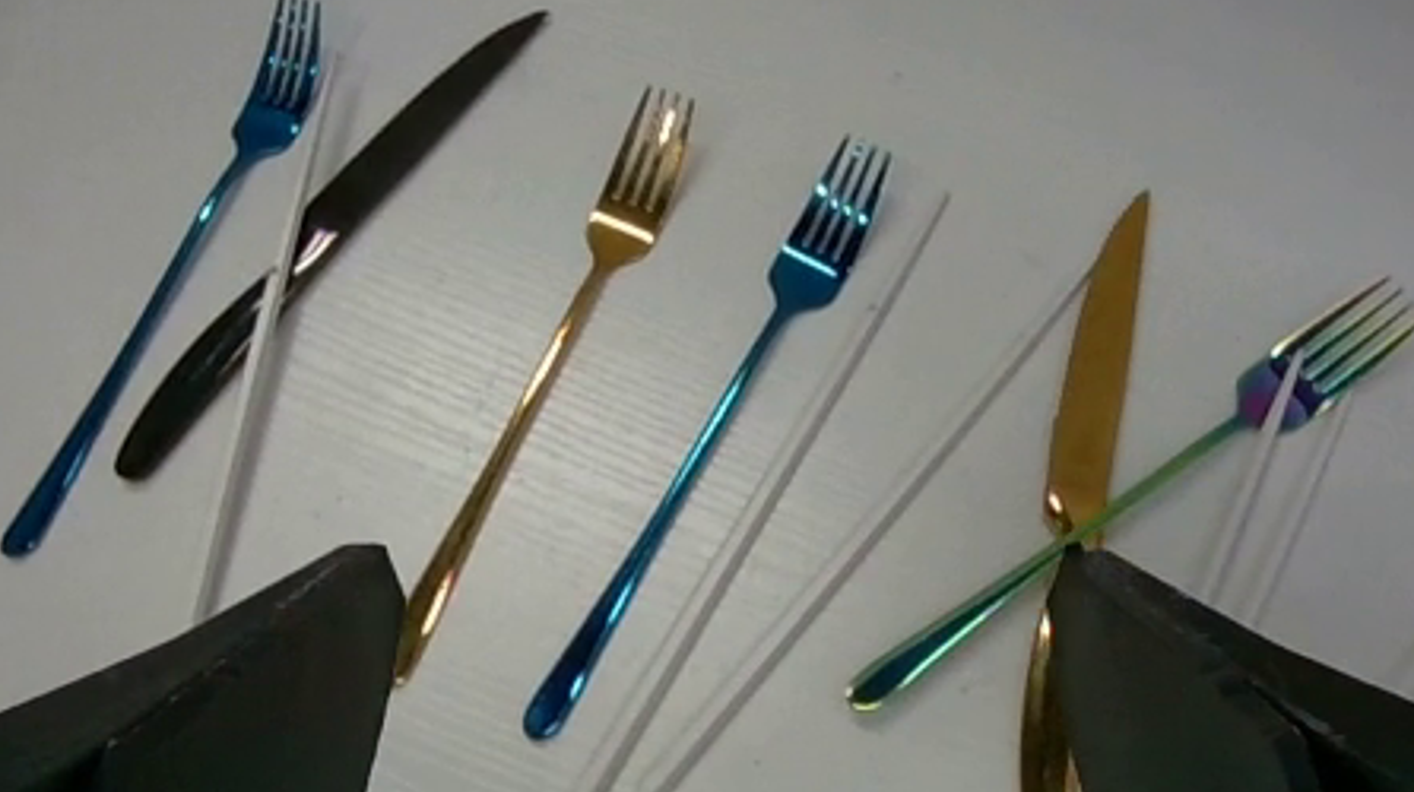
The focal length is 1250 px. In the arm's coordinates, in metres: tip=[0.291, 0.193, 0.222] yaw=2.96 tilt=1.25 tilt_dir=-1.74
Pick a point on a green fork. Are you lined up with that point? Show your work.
Green fork: at (981, 606)
Going straight down, the gripper lands at: (770, 773)
Gap right in the image ≈ 0.063 m
Gap up in the image ≈ 0.046 m
Image right, in the arm's axes = (cos(yaw), sin(yaw)) = (cos(2.96), sin(2.96)) = (-0.984, 0.181)
Image up, in the arm's axes = (-sin(yaw), cos(yaw)) = (-0.181, -0.984)
Move = gap right × image right + gap up × image up = 0.063 × (-0.984, 0.181) + 0.046 × (-0.181, -0.984) = (-0.070, -0.034) m
Target = tip + move = (0.291, 0.193) + (-0.070, -0.034) = (0.221, 0.159) m
Length of the move = √((-0.070)² + (-0.034)²) = 0.078 m
Lined up (within 0.02 m)? 0.078 ≥ 0.02, so no
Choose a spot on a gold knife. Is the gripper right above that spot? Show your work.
Gold knife: at (1098, 356)
Going straight down, the gripper lands at: (770, 773)
Gap right in the image ≈ 0.105 m
Gap up in the image ≈ 0.124 m
Image right, in the arm's axes = (cos(yaw), sin(yaw)) = (cos(2.96), sin(2.96)) = (-0.984, 0.181)
Image up, in the arm's axes = (-sin(yaw), cos(yaw)) = (-0.181, -0.984)
Move = gap right × image right + gap up × image up = 0.105 × (-0.984, 0.181) + 0.124 × (-0.181, -0.984) = (-0.126, -0.103) m
Target = tip + move = (0.291, 0.193) + (-0.126, -0.103) = (0.165, 0.090) m
Length of the move = √((-0.126)² + (-0.103)²) = 0.163 m
Lined up (within 0.02 m)? 0.163 ≥ 0.02, so no
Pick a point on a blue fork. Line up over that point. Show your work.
Blue fork: at (156, 293)
Going straight down, the gripper lands at: (770, 773)
Gap right in the image ≈ -0.204 m
Gap up in the image ≈ 0.157 m
Image right, in the arm's axes = (cos(yaw), sin(yaw)) = (cos(2.96), sin(2.96)) = (-0.984, 0.181)
Image up, in the arm's axes = (-sin(yaw), cos(yaw)) = (-0.181, -0.984)
Move = gap right × image right + gap up × image up = -0.204 × (-0.984, 0.181) + 0.157 × (-0.181, -0.984) = (0.172, -0.191) m
Target = tip + move = (0.291, 0.193) + (0.172, -0.191) = (0.463, 0.002) m
Length of the move = √(0.172² + (-0.191)²) = 0.257 m
Lined up already (within 0.02 m)? 0.257 ≥ 0.02, so no
